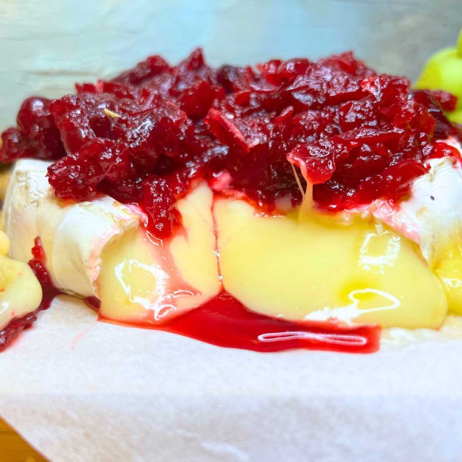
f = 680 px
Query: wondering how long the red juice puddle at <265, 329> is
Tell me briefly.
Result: Looks like 62 mm.
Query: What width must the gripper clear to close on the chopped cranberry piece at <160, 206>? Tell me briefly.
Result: 7 mm, roughly.
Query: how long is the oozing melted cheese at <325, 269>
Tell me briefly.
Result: 53 mm or so.
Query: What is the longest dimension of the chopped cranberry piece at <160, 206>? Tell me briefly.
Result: About 15 mm.
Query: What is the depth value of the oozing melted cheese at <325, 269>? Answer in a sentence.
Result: I'd say 153 mm.
